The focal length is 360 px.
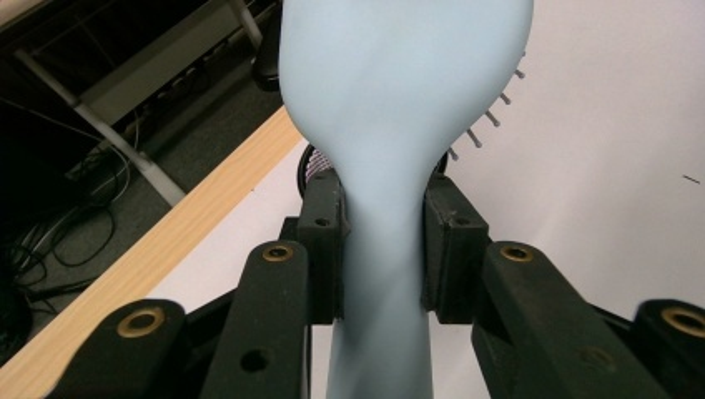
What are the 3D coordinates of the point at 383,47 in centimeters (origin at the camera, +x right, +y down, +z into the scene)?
(0.7, -3.7, 8.8)

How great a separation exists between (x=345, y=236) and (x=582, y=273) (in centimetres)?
20.8

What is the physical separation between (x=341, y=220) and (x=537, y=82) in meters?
0.328

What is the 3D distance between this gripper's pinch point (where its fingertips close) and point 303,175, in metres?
0.120

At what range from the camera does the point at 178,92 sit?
6.262ft

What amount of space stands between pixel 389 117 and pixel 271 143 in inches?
14.43

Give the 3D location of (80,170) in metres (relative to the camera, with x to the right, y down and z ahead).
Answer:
(-1.286, -0.140, 1.693)

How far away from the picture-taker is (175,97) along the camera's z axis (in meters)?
1.885

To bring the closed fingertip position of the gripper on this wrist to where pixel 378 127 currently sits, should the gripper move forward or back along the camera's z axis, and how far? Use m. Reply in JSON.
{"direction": "back", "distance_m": 0.019}

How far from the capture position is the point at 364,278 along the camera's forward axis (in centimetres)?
9.4

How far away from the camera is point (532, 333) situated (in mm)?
54

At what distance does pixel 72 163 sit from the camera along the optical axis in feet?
5.157

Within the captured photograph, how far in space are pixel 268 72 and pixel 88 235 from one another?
1069 mm

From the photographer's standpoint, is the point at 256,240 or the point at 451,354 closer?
the point at 451,354

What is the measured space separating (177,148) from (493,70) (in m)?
1.738

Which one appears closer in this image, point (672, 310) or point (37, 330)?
point (672, 310)

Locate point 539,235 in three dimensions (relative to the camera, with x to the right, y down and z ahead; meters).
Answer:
(0.133, 0.025, 0.256)

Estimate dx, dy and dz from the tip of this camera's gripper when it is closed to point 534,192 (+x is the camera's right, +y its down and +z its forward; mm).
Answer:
(130, -8, 165)

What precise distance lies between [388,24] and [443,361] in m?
0.208

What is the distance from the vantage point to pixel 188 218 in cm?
40.5

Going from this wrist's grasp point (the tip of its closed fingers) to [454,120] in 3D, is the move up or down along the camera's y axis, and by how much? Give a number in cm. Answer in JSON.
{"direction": "up", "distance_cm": 2.2}

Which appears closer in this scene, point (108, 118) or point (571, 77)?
point (571, 77)

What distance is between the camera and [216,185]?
0.424 m

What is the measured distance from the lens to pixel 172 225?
16.00 inches

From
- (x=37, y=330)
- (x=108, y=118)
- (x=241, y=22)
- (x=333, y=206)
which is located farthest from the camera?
(x=241, y=22)

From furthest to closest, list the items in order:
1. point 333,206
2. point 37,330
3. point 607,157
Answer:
point 37,330, point 607,157, point 333,206

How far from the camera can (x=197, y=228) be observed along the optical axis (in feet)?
1.286
